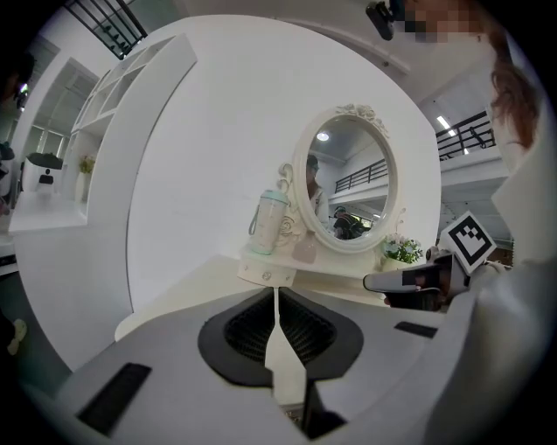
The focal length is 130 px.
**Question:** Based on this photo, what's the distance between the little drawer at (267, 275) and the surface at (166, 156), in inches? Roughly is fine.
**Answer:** 28 inches or so.

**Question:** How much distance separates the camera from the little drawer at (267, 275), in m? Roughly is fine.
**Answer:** Roughly 0.36 metres from the viewpoint.

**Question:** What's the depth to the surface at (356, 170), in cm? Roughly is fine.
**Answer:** 51 centimetres from the camera.

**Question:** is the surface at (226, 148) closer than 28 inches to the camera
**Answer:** Yes

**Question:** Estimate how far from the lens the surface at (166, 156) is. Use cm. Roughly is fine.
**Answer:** 48 centimetres.

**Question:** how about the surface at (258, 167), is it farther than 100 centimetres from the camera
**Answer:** No

